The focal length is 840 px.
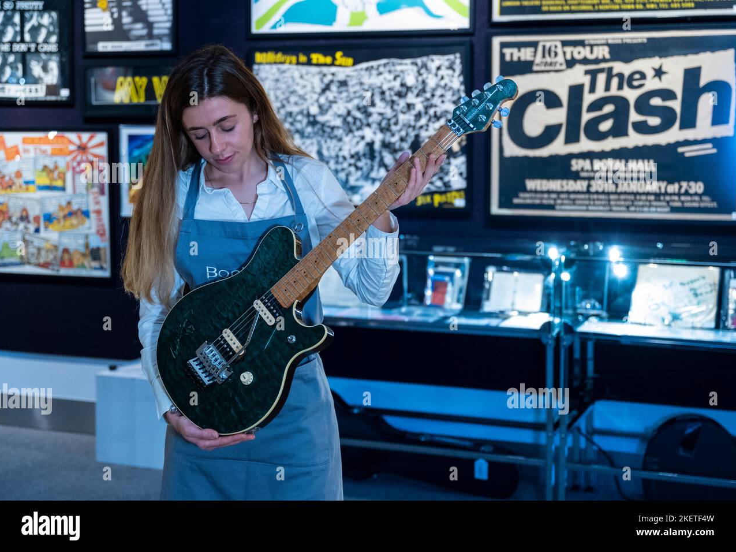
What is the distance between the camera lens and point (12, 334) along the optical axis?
484 centimetres

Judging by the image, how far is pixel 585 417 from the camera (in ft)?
12.3

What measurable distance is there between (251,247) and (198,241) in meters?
0.12

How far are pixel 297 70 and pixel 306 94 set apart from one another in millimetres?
128

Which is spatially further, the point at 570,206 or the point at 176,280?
the point at 570,206

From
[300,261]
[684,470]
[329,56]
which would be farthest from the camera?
[329,56]

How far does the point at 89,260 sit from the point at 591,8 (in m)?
2.90

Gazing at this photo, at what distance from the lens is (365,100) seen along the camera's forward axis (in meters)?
3.93

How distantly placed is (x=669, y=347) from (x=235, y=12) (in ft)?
8.57

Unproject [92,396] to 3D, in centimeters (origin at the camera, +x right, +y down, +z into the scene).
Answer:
(-154, 68, 467)

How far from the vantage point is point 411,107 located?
12.7ft

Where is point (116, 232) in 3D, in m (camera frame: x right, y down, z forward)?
(-1.36, -0.24, 4.54)

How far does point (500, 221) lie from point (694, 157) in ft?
2.81

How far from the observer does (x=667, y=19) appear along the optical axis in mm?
3477

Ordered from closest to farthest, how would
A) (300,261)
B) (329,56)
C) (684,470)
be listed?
(300,261) < (684,470) < (329,56)

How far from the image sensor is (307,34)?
400cm

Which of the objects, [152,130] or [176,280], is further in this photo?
[152,130]

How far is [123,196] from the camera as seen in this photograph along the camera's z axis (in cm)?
452

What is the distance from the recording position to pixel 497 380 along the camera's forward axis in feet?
12.9

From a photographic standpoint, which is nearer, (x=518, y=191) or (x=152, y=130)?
(x=518, y=191)

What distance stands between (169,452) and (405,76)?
254 cm

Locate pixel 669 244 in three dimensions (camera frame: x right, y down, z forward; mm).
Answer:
(1264, -132, 3508)

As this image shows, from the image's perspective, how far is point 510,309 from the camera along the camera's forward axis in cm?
358
